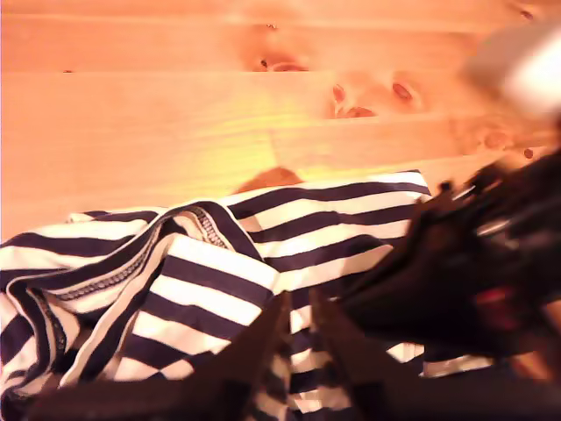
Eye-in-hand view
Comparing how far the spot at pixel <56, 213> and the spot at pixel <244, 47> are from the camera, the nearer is the spot at pixel <56, 213>.
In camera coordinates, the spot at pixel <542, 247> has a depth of 15.7 cm.
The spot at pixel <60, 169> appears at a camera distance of 25.6 cm.
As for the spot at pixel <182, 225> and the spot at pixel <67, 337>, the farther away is the spot at pixel <182, 225>.
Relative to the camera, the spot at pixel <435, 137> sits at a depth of 37.2 cm.
